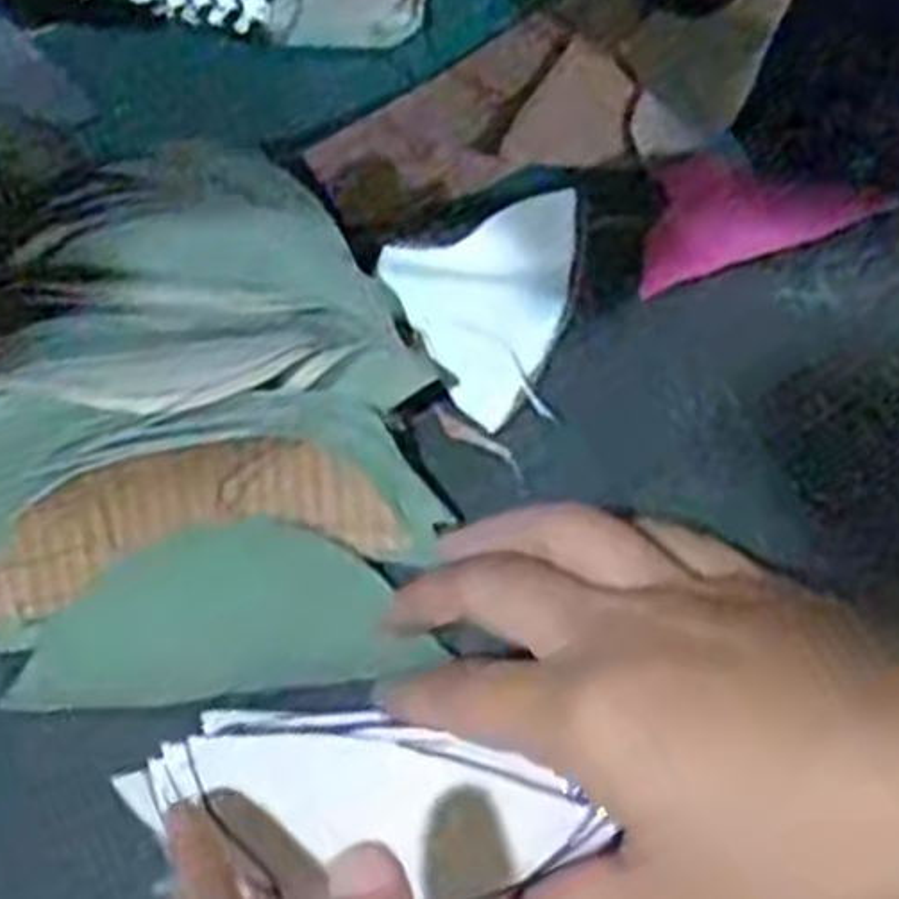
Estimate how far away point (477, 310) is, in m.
0.42
